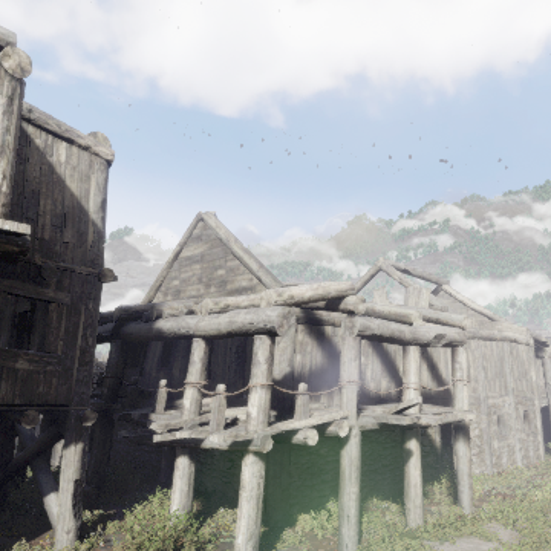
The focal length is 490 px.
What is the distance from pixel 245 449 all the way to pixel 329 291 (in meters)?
3.84

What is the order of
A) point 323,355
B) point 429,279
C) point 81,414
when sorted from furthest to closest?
1. point 429,279
2. point 323,355
3. point 81,414

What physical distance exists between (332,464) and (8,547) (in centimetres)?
704

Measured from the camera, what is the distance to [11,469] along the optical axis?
1230 cm

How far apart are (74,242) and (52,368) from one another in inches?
97.1

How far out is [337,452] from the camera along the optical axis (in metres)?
12.8

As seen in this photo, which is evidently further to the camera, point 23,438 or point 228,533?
point 23,438

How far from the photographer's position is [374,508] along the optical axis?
496 inches

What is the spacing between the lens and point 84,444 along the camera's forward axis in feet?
33.9

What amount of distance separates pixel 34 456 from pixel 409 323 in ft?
30.0

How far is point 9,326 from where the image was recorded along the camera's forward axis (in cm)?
1416

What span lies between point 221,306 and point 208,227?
17.5 ft

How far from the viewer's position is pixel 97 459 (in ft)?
45.4

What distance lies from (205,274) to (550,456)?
17886 mm

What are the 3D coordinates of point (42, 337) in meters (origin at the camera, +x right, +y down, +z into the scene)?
(-4.38, 1.24, 10.21)

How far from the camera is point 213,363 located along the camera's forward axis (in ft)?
48.8

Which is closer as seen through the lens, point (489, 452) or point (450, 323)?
point (450, 323)

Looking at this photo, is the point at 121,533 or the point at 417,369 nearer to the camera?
the point at 121,533

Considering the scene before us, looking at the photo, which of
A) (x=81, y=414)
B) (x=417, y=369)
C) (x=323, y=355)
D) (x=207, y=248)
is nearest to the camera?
(x=81, y=414)

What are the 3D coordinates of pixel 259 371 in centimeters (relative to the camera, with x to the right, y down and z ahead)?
(-24, 185, 940)

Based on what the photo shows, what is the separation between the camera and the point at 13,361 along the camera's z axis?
9630 mm

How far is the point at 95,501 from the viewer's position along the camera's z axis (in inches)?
481

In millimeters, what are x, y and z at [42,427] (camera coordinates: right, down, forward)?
(-7594, 5157, 17589)
